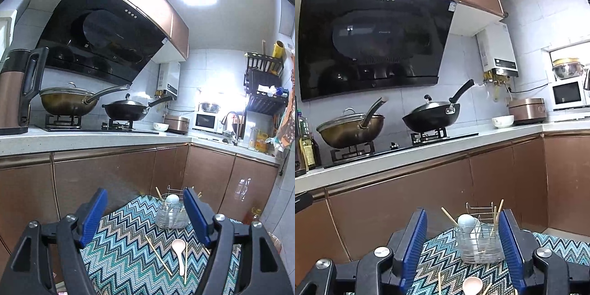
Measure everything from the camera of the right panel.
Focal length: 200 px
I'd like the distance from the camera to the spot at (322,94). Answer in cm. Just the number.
97.2
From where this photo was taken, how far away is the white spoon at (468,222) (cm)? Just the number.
50.4
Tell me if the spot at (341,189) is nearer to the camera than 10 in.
no
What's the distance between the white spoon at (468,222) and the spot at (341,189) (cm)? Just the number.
39.5
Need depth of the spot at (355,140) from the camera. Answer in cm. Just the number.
81.4
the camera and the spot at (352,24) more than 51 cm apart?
yes
